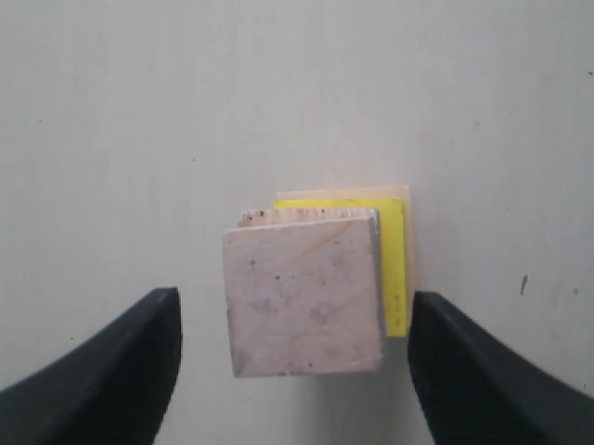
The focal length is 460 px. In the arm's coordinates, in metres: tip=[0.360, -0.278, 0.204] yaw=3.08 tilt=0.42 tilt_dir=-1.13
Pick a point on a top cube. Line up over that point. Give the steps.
Top cube: at (305, 297)
Going straight down, the gripper lands at: (301, 323)
Gap right in the image ≈ 0.001 m
Gap up in the image ≈ 0.007 m
Image right, in the arm's axes = (cos(yaw), sin(yaw)) = (cos(3.08), sin(3.08)) = (-0.998, 0.062)
Image up, in the arm's axes = (-sin(yaw), cos(yaw)) = (-0.062, -0.998)
Move = gap right × image right + gap up × image up = 0.001 × (-0.998, 0.062) + 0.007 × (-0.062, -0.998) = (-0.001, -0.007) m
Target = tip + move = (0.360, -0.278) + (-0.001, -0.007) = (0.359, -0.285) m
Distance to move = √((-0.001)² + (-0.007)²) = 0.007 m
Lined up already (within 0.02 m)? 0.007 < 0.02, so yes
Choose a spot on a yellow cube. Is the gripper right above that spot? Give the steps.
Yellow cube: at (396, 269)
Going straight down, the gripper lands at: (301, 323)
Gap right in the image ≈ 0.024 m
Gap up in the image ≈ 0.003 m
Image right, in the arm's axes = (cos(yaw), sin(yaw)) = (cos(3.08), sin(3.08)) = (-0.998, 0.062)
Image up, in the arm's axes = (-sin(yaw), cos(yaw)) = (-0.062, -0.998)
Move = gap right × image right + gap up × image up = 0.024 × (-0.998, 0.062) + 0.003 × (-0.062, -0.998) = (-0.024, -0.002) m
Target = tip + move = (0.360, -0.278) + (-0.024, -0.002) = (0.336, -0.280) m
Distance to move = √((-0.024)² + (-0.002)²) = 0.024 m
Lined up (within 0.02 m)? 0.024 ≥ 0.02, so no
